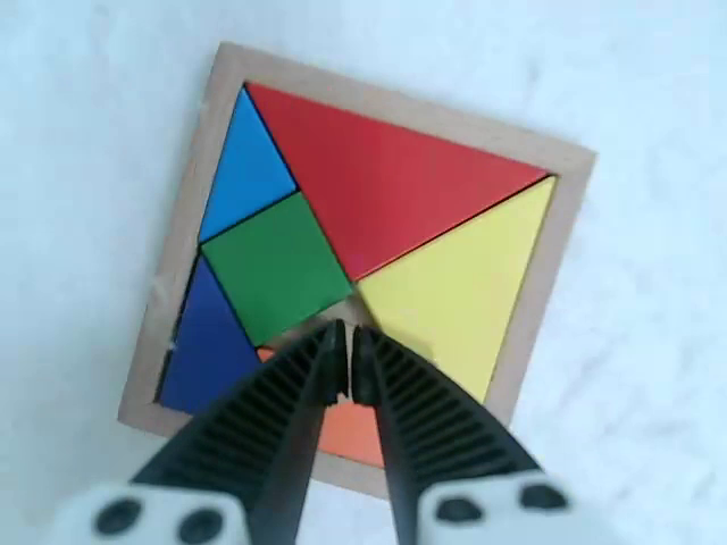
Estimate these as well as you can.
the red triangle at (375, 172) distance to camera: 6.1 inches
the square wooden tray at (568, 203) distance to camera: 6.2 inches
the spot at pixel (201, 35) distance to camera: 6.4 inches
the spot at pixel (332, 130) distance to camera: 6.1 inches
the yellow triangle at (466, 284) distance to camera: 6.2 inches
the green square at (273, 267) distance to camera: 6.1 inches
